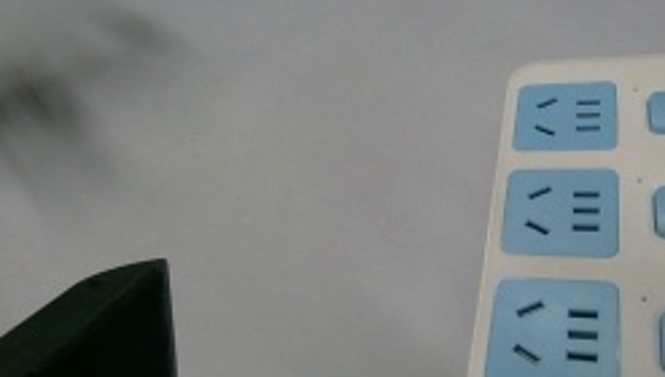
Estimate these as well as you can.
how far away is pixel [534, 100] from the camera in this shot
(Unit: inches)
About 8.2 inches.
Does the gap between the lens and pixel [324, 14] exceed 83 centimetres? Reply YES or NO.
NO
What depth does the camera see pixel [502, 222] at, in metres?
0.180 metres.
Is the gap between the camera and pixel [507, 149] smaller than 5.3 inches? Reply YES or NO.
NO
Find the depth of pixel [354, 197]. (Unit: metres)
Roughly 0.249 metres.
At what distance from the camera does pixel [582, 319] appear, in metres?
Depth: 0.150 metres.
